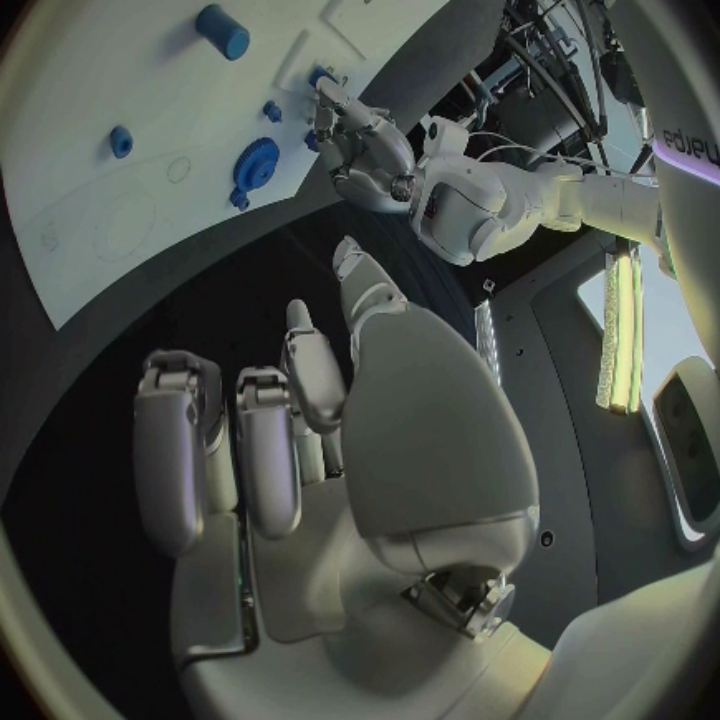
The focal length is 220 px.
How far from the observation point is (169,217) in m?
0.16

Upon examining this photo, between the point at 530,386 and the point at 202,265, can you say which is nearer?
the point at 202,265

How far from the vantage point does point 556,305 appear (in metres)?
1.78

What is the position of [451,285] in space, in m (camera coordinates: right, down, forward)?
(1.072, -0.693, 2.432)

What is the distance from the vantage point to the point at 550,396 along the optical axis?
1.42 metres

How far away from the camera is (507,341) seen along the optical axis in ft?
6.89

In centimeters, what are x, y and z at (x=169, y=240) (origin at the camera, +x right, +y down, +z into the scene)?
(-21.6, -10.5, 18.2)

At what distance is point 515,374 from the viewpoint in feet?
5.93

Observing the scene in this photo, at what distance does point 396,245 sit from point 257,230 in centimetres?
136.8

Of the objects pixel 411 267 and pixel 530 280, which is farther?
pixel 530 280

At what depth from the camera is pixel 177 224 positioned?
0.583ft

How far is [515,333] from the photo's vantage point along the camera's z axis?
2.06 m

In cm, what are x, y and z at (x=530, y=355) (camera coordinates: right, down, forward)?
(163.6, -1.9, 177.6)

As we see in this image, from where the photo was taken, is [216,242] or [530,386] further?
[530,386]

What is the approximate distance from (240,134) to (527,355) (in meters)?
2.40

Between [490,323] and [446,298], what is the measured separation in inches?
32.58

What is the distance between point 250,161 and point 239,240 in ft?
0.58

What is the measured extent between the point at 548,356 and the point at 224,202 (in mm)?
2347

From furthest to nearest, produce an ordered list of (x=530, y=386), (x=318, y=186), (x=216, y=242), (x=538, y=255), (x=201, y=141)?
(x=538, y=255), (x=530, y=386), (x=318, y=186), (x=216, y=242), (x=201, y=141)

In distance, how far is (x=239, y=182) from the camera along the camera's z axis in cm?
20.4

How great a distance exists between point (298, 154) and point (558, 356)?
2243 millimetres

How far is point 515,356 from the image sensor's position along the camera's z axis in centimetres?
191.7

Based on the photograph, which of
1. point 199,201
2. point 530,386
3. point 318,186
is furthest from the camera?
point 530,386
